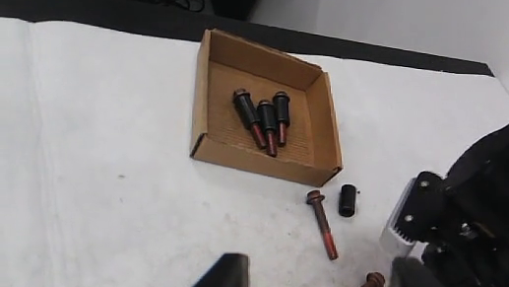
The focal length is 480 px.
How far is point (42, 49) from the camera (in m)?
0.47
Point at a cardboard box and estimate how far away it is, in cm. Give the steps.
Pixel: (202, 92)
Endpoints: (194, 92), (337, 125)
Span in pixels = √((337 - 194)² + (125 - 92)²) = 147 px
True span ≈ 16.0 cm
Depth = focal length × true span / span in pixels = 480 × 16.0 / 147 = 52.2 cm
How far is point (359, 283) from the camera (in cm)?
48.5
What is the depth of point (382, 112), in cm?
68.0
